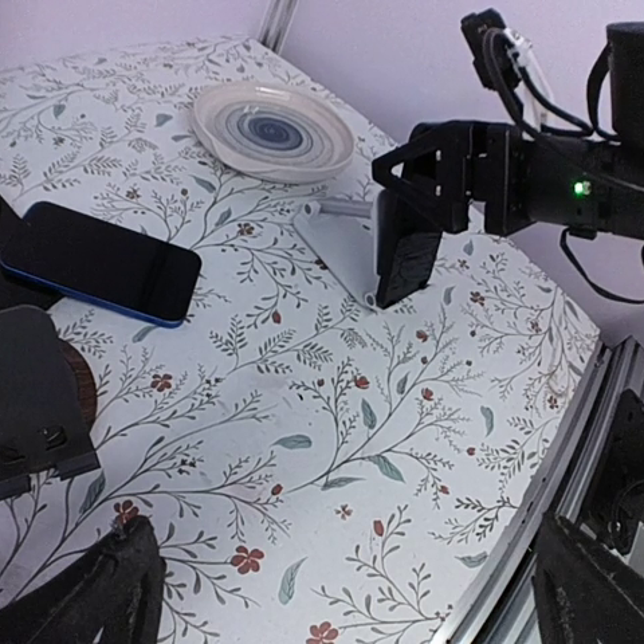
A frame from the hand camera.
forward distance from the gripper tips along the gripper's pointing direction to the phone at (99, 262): 21.7cm
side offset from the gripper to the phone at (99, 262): left by 17.7cm
